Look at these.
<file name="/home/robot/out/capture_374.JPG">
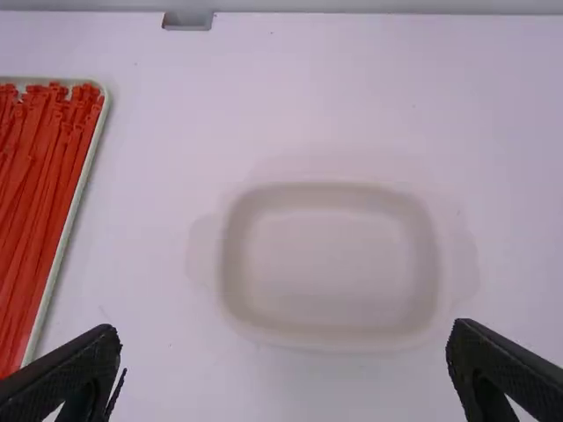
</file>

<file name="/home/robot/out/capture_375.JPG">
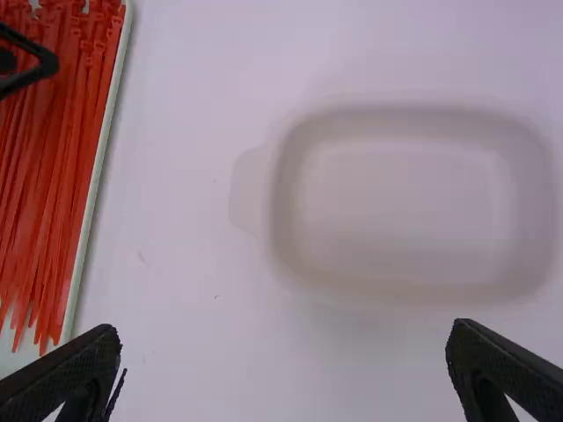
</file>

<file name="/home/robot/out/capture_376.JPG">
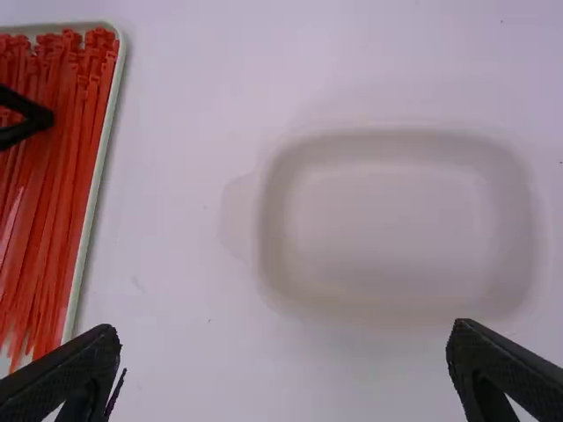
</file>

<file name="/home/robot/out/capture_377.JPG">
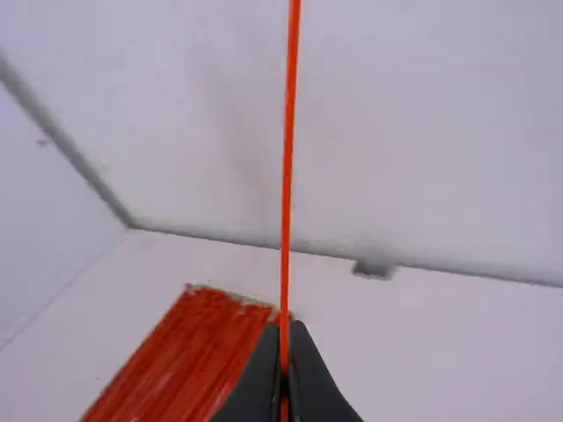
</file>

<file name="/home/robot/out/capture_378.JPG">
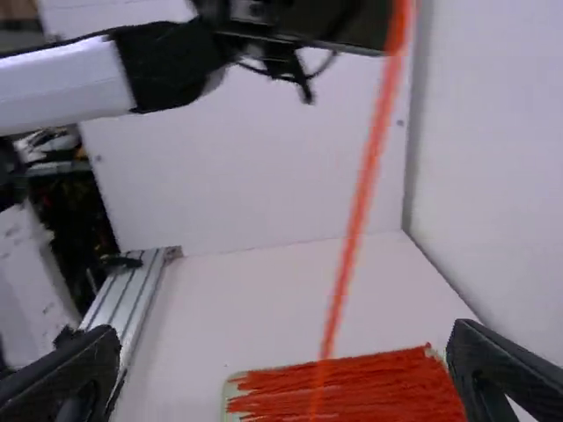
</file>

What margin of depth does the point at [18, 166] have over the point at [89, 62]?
11.1 cm.
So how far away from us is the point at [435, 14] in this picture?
73.3 cm.
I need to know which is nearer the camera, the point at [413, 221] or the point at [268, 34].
The point at [268, 34].
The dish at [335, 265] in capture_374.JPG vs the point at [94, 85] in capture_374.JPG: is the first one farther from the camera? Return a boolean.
False
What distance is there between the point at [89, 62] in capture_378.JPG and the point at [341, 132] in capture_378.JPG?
66.4 cm.
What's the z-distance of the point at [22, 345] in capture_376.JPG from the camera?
30.3 cm.
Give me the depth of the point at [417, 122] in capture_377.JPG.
38.8 cm.
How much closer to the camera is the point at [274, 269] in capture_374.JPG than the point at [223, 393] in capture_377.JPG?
14.1 cm.
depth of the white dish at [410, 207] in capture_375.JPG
26.1 cm.
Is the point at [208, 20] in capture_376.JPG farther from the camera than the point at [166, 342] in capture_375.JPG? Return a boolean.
True
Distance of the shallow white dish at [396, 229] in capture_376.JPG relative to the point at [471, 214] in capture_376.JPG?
5.7 cm.
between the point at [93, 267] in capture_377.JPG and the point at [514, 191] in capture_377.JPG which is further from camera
The point at [93, 267] in capture_377.JPG.
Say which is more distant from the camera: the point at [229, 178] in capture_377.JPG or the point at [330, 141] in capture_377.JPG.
The point at [229, 178] in capture_377.JPG.
